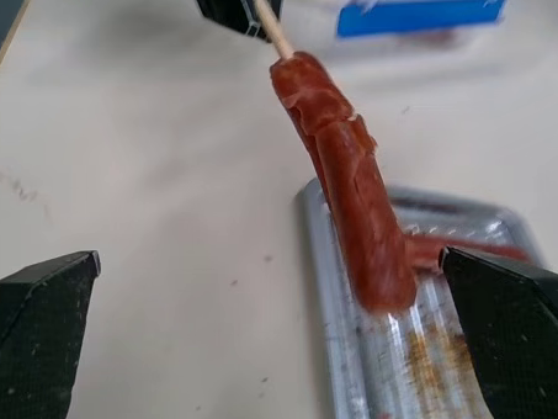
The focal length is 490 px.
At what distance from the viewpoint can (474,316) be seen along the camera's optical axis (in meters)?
0.091

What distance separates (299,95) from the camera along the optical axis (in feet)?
0.567

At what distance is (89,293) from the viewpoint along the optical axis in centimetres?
9.5

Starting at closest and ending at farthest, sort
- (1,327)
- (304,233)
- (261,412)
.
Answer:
1. (1,327)
2. (261,412)
3. (304,233)

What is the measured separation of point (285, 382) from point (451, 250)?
0.139 metres

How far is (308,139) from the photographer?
0.561ft

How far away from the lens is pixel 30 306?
0.224 feet

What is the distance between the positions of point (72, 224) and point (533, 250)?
0.883ft

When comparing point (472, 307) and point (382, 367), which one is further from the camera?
point (382, 367)

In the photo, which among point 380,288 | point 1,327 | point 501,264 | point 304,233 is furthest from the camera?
point 304,233

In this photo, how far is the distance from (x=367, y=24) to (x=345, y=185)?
21.7 centimetres

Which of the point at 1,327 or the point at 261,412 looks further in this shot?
the point at 261,412

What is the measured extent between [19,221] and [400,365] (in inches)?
7.81

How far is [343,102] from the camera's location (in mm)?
169

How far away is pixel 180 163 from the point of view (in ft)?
0.909

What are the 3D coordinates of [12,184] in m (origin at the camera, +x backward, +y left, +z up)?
(-0.240, 0.136, 0.013)

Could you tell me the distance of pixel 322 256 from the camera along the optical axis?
10.05 inches

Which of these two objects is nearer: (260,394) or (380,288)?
(380,288)

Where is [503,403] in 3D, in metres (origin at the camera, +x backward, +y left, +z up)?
(-0.081, -0.037, -0.032)

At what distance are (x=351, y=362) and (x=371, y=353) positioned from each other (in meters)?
0.012

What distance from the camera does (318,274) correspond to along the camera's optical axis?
0.815 ft

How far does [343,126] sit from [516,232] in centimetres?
20.0

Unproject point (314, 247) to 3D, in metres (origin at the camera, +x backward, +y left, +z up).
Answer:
(-0.257, -0.018, -0.020)
